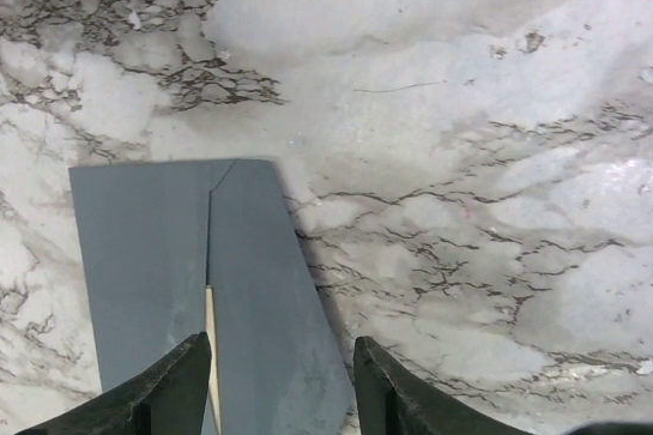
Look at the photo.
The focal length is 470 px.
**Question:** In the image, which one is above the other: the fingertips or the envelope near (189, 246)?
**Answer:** In the image, the envelope near (189, 246) is above the fingertips.

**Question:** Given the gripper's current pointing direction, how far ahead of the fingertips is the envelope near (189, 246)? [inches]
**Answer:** Roughly 3.8 in ahead of the tips.

